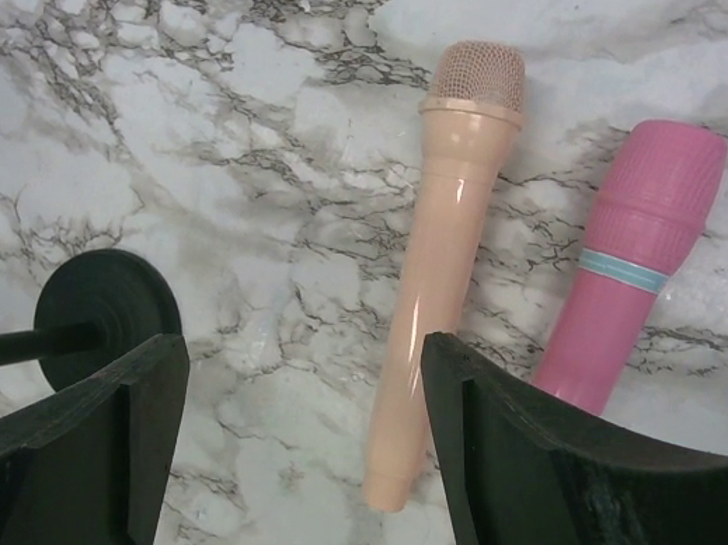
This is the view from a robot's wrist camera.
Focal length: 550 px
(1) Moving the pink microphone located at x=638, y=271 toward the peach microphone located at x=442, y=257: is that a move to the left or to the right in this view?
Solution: left
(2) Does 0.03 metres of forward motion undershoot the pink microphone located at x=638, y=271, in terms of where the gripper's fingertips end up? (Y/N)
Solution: Y
